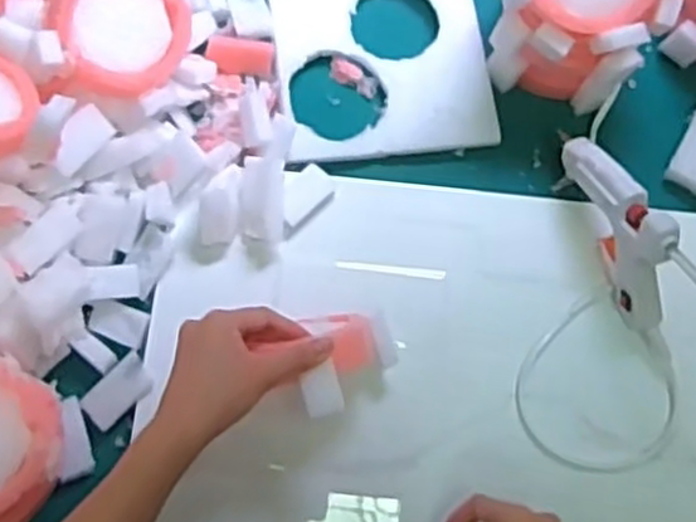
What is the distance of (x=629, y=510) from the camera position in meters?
0.664

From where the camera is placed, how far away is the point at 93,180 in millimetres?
636

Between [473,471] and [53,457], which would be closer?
[53,457]

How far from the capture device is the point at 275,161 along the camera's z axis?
0.660 meters

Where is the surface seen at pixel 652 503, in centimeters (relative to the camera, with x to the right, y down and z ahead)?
(21.4, 16.7, 66.8)

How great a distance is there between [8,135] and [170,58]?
14.0 centimetres

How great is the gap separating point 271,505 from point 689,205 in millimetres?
406

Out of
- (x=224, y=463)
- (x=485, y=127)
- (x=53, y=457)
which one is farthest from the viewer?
(x=485, y=127)

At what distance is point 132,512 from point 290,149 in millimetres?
314

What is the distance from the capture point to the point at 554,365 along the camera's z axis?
67.8cm

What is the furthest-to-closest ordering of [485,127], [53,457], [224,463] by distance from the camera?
[485,127] → [224,463] → [53,457]

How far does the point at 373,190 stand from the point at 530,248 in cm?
13.1

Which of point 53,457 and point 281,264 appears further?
point 281,264

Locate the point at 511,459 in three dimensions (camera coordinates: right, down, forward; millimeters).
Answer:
(115, 137, 660)

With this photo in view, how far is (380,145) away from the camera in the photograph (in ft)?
2.318

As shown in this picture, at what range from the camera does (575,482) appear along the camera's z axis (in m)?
0.662

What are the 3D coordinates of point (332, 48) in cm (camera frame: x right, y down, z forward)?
(-1.3, -18.2, 72.3)

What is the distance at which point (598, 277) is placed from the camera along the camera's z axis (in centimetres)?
69.3

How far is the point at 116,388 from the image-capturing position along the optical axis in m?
0.644

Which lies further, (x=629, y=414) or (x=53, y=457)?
(x=629, y=414)

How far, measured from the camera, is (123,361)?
645 millimetres

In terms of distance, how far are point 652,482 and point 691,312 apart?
0.409ft

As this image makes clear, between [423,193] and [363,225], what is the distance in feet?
0.187
